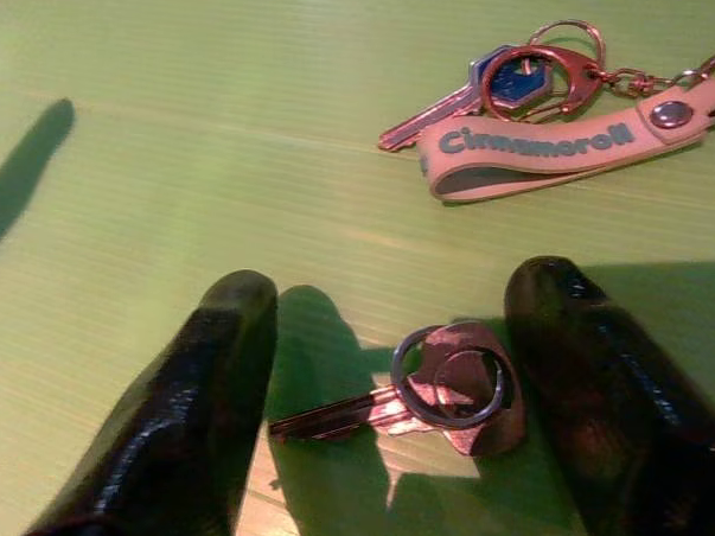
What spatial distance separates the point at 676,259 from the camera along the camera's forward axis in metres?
0.102

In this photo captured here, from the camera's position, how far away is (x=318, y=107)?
141mm

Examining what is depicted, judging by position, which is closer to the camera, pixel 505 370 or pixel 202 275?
pixel 505 370

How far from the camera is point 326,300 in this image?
0.115 meters

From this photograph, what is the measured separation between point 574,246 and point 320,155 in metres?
0.070

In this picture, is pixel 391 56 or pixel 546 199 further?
pixel 391 56

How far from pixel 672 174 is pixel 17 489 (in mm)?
170

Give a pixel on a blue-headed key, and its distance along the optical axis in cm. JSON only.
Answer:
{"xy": [521, 85], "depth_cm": 11.8}

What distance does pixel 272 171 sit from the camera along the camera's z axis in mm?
137

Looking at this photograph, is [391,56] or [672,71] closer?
[672,71]

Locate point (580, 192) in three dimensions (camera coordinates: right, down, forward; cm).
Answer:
(5.2, -1.8, 11.2)

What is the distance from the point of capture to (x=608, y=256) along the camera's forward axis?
105 mm

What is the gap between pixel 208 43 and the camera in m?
0.165

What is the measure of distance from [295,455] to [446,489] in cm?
3.1

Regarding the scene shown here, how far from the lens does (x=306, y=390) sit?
106 mm

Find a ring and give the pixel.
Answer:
(436, 391)

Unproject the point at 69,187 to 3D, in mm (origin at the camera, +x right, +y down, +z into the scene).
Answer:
(-92, -25, 152)

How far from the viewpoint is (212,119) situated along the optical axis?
0.151 meters

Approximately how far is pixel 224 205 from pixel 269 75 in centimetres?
4.7
